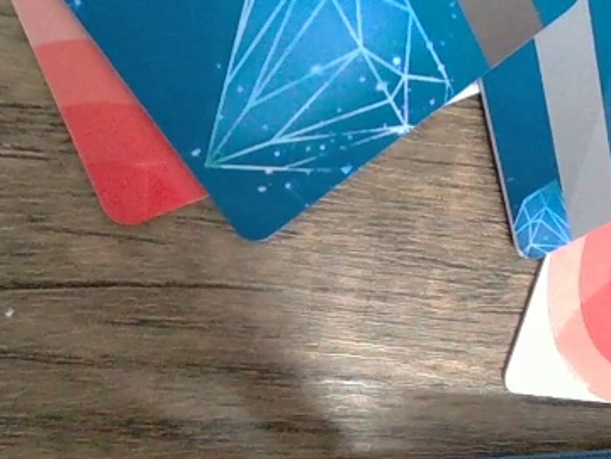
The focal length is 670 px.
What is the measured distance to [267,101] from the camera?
7.8cm

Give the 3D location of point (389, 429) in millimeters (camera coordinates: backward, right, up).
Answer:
(-96, 12, -29)

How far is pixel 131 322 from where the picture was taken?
0.080 m

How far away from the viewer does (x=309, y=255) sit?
3.38 inches

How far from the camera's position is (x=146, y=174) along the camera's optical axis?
76 millimetres

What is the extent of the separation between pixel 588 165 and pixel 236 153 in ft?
0.166

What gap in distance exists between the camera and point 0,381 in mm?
76

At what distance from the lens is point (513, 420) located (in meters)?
0.103

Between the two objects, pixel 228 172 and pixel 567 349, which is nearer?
pixel 228 172

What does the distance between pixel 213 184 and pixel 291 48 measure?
0.058 feet

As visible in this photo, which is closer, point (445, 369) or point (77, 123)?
point (77, 123)

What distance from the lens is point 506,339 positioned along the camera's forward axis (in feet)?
0.325

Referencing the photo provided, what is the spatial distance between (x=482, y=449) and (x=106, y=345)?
0.061 m

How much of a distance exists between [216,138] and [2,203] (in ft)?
0.080

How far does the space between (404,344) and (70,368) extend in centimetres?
4.5

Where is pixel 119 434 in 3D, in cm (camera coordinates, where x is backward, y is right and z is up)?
(-8.2, -2.4, -2.6)

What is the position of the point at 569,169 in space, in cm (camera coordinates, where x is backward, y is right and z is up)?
(-9.4, 3.7, 0.8)

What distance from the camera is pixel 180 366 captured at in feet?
0.273

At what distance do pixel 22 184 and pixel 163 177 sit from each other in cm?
1.5

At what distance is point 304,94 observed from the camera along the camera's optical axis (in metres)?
0.079
